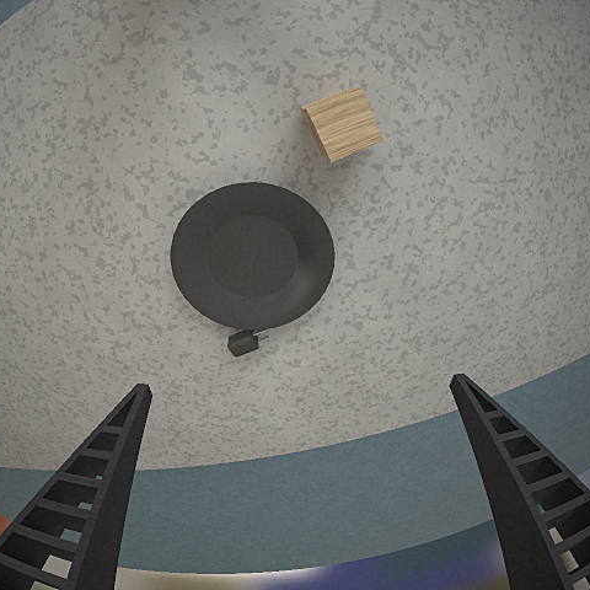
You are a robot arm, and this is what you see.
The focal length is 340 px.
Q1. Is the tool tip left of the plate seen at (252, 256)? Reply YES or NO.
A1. NO

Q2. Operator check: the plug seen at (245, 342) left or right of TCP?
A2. left

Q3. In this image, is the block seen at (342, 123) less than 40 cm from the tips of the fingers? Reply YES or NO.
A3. YES

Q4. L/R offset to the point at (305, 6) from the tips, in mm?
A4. 20 to the right

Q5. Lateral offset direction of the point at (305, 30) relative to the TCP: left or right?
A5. right

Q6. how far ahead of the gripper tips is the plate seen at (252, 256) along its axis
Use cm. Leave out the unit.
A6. 25.6

